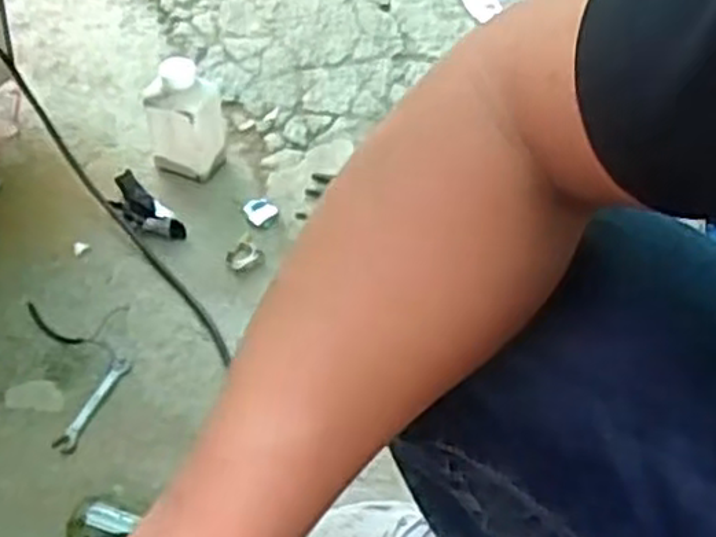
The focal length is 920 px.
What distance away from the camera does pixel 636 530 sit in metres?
0.441

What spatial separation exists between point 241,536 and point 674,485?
0.689 ft

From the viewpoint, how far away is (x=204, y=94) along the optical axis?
3.515 feet

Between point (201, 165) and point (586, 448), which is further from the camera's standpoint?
point (201, 165)

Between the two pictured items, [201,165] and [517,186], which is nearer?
[517,186]

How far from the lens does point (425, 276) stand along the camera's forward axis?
33.8cm

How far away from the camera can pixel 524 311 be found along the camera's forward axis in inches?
14.47

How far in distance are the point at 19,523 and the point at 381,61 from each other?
759 millimetres

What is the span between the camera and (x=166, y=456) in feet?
2.952

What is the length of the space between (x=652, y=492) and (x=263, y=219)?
735mm

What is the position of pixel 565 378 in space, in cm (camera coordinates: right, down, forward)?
(9.3, 4.9, 41.3)

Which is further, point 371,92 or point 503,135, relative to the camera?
point 371,92

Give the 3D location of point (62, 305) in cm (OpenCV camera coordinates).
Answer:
(-32.3, 4.0, 102.2)

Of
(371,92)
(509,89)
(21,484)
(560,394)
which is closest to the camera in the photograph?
(509,89)

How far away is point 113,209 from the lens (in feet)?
3.634

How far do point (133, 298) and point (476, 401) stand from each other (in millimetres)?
669

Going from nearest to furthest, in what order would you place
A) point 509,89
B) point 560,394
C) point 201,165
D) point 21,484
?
point 509,89 < point 560,394 < point 21,484 < point 201,165

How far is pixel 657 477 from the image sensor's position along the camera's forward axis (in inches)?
16.91

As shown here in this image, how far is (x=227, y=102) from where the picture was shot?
1237 mm

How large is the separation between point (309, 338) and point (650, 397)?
171 millimetres

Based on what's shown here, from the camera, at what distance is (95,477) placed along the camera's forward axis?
88.8 cm

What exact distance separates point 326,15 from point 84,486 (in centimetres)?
76.9

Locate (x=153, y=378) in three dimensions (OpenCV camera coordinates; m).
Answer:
(-0.212, 0.114, 0.969)
